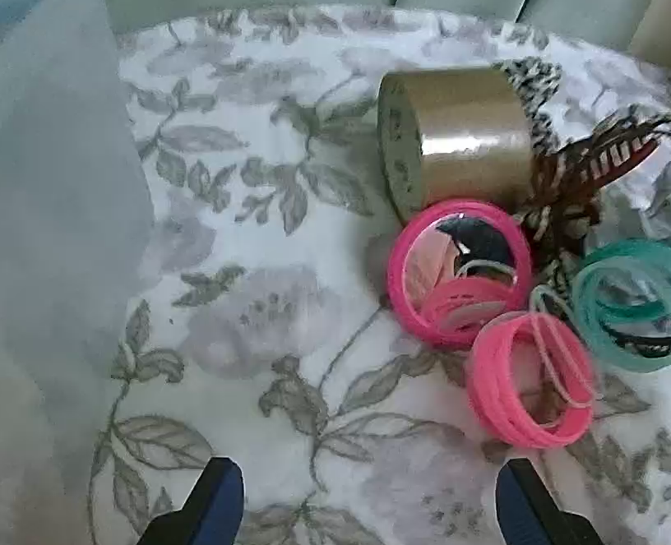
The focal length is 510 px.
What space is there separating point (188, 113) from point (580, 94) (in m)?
0.299

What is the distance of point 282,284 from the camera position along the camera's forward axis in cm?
25.3

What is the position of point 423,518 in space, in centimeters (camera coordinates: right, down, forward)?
(3.7, 10.3, 19.2)

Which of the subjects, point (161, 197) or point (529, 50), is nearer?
point (161, 197)

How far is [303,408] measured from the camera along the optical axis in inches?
8.61

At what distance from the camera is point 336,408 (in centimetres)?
21.9

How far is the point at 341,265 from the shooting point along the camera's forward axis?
10.25 inches

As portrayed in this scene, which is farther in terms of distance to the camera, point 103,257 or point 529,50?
point 529,50

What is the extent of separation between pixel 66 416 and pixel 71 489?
0.036 metres

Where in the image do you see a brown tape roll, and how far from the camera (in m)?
(455, 144), 0.216 m

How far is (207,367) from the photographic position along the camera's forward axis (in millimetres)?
229

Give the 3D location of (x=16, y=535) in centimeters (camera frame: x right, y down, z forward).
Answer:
(-11.5, 8.7, 13.4)

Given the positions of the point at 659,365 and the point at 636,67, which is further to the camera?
the point at 636,67

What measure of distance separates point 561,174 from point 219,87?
0.240 meters

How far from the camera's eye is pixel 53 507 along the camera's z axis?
0.547 feet

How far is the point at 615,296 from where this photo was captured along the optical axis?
0.229 metres

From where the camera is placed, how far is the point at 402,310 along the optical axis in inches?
9.15

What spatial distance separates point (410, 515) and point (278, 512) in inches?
2.21
